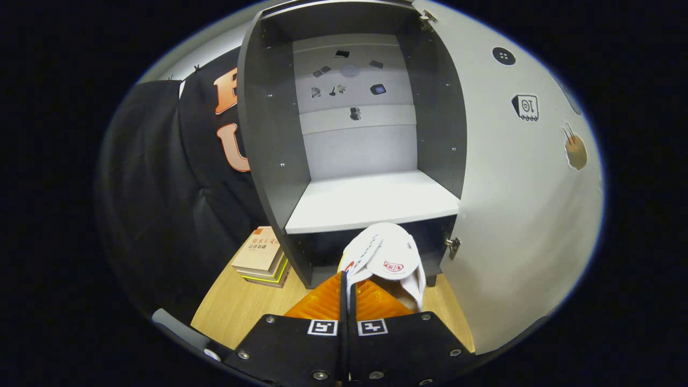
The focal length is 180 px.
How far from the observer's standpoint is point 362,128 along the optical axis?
1.469 ft

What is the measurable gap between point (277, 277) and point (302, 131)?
0.504 m

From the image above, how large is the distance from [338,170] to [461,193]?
13.46 inches

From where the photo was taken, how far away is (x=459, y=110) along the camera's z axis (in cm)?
22.1

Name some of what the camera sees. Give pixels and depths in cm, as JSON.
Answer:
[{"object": "white shelf", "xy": [370, 201], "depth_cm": 34.0}, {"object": "wooden floor", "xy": [236, 307], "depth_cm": 38.4}, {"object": "grey shoe cabinet", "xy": [269, 140], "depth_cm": 25.7}, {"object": "white shoe", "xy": [388, 259], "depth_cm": 13.4}]

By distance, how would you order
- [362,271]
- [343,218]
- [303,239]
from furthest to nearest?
[303,239] → [343,218] → [362,271]

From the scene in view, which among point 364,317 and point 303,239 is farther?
point 303,239

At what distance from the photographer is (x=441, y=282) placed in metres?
0.419

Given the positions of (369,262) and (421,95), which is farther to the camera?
(421,95)

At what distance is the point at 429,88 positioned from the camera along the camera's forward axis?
29.3cm

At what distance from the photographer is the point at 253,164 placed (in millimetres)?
220

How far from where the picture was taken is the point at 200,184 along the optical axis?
675 millimetres

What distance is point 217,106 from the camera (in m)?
0.506

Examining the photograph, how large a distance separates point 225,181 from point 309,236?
601 millimetres

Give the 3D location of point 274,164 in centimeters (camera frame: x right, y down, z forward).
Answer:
(-12.6, -7.0, 27.6)

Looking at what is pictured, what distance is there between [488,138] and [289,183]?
35.3cm

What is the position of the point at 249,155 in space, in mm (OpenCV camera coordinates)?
(-139, -73, 212)

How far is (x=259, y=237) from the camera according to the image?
0.575 meters
